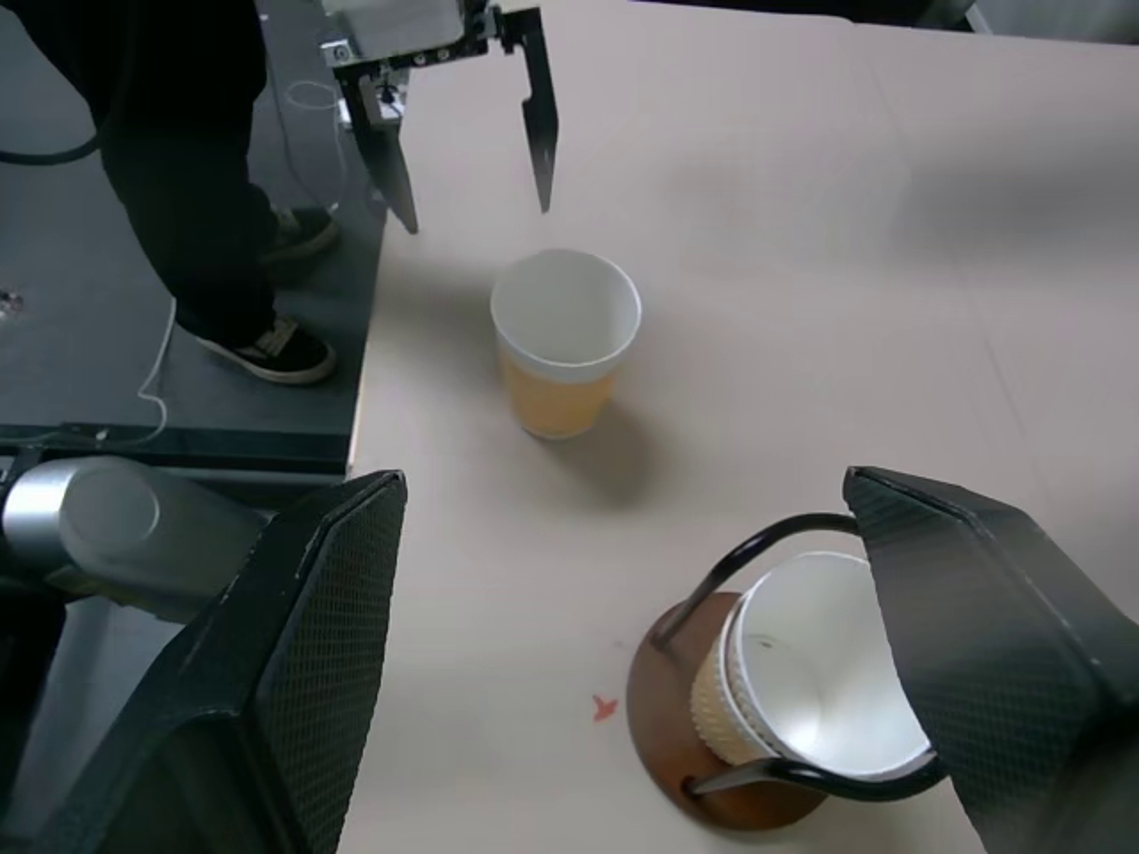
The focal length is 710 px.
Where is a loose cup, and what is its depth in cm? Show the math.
Position in the image: (563, 340)
Opposite edges: (554, 250), (590, 428)
Size in pixels = √((590 − 554)² + (428 − 250)²) = 182 px
Real size ≈ 9.4 cm
Distance from the camera = focal length × real size / size in pixels = 710 × 9.4 / 182 = 36.7 cm
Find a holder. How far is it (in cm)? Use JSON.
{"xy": [675, 710], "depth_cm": 31.4}
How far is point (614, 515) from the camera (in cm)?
36.2
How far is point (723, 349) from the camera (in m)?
0.419
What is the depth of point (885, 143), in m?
0.536
